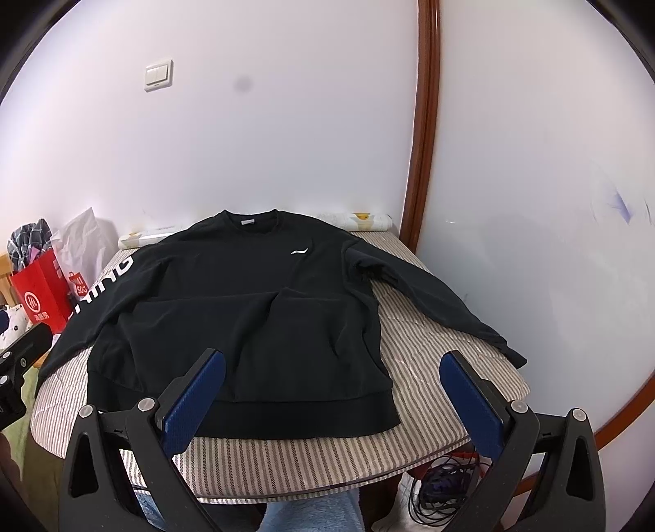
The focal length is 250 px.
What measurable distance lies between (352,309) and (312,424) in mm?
208

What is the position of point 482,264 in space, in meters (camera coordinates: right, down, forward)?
(0.400, -0.037, 0.587)

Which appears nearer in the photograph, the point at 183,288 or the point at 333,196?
the point at 183,288

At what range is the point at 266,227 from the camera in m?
0.697

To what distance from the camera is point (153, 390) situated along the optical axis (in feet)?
0.858

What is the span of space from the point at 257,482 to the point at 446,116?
933 millimetres

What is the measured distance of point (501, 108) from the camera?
39.4 centimetres

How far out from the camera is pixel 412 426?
0.952 ft

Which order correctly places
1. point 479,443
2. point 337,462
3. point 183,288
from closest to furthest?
1. point 479,443
2. point 337,462
3. point 183,288

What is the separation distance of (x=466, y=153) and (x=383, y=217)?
1.162 feet

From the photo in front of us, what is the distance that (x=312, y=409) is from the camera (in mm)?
298

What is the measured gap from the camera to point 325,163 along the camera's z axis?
2.323 feet

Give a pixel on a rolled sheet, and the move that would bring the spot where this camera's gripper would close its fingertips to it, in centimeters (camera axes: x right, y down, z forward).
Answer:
(352, 221), offset (6.3, -21.6, 65.2)

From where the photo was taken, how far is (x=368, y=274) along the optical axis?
21.45 inches

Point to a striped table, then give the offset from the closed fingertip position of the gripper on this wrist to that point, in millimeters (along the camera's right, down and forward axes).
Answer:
[430, 368], offset (160, 112, 245)

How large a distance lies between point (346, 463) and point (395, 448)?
66 millimetres

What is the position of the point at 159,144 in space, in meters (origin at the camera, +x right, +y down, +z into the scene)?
(-0.492, -0.382, 0.519)

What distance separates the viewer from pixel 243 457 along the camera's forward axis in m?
0.235

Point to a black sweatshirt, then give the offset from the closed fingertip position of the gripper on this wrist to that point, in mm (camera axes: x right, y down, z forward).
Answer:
(246, 303), offset (-147, 6, 280)

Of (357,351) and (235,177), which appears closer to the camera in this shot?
(357,351)
